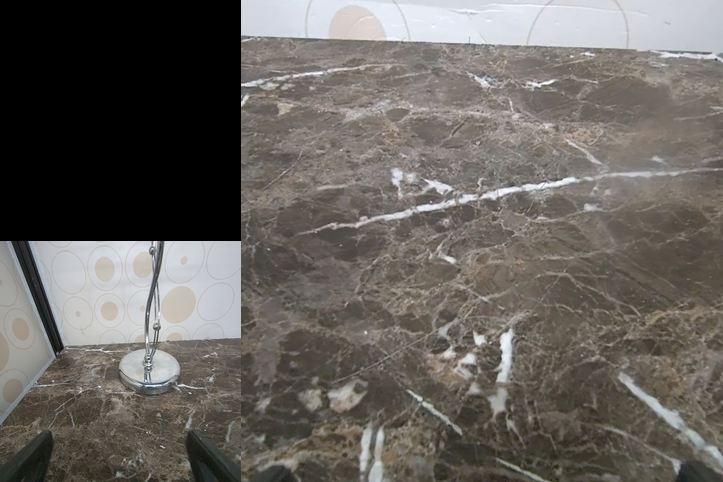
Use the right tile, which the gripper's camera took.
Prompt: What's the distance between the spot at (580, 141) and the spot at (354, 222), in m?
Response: 0.165

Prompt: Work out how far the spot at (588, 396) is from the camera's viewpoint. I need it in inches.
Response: 6.7

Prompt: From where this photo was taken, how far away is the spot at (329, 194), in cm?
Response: 24.4

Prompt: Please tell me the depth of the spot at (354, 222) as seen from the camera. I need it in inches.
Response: 9.0

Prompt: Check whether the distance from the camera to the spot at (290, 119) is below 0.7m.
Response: Yep

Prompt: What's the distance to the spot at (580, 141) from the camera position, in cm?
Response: 28.4

